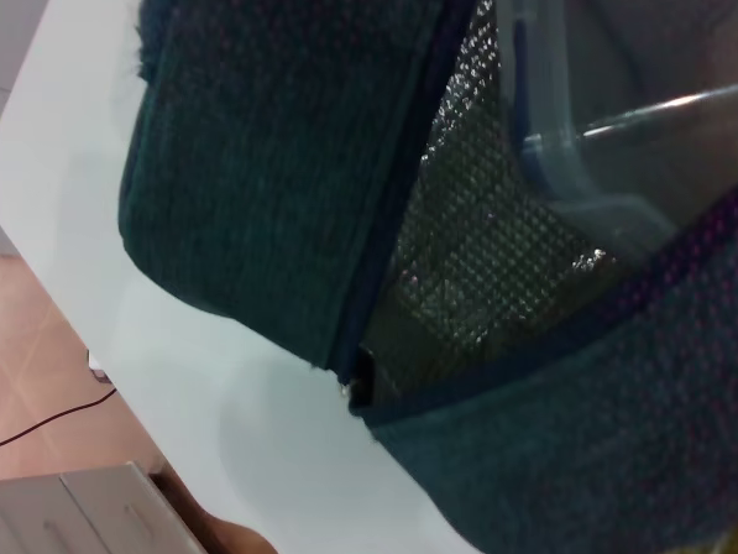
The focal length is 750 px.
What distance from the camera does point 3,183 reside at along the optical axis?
64.1 centimetres

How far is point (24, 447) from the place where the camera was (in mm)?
2025

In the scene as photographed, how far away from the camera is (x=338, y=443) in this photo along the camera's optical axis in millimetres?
396

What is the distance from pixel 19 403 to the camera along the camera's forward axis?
2076mm

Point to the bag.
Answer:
[268,168]

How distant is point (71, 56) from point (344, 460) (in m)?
0.409

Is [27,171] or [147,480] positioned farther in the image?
[147,480]

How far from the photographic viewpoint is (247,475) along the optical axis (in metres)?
0.431

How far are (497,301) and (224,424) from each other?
19.1 centimetres

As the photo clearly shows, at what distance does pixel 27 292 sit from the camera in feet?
6.994

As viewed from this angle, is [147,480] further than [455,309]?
Yes

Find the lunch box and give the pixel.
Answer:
(601, 120)

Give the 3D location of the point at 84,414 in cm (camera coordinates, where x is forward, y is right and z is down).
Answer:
(188.4, -70.4, 34.2)

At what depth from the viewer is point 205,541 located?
153.9 cm

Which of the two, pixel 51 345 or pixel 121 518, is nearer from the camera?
pixel 121 518

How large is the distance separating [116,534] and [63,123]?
102.1cm

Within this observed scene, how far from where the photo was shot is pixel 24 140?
0.629 m

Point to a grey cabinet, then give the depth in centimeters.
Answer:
[69, 527], 135.0 centimeters

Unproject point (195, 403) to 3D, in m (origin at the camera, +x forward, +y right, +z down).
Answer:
(0.465, -0.107, 0.078)

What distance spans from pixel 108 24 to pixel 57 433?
5.256ft
